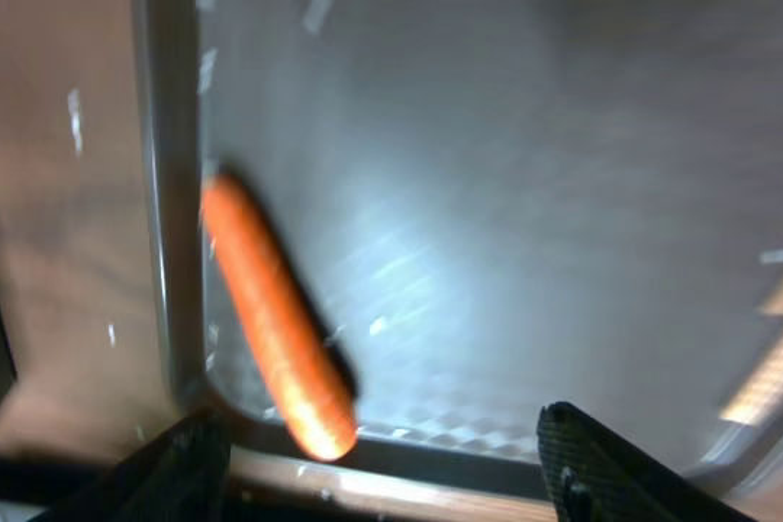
Before I do anything, I need to know how wide the carrot seen at 302,377 is. Measure in centimetres. Leave out the unit.
2.8
Say how far the carrot seen at 302,377 is from the black tray seen at 534,167. Measure in centimetres. Leave out the unit.
13.2
Please report the distance between the lens and the black tray seen at 534,167. Measure in centimetres. Leave out the unit.
17.1
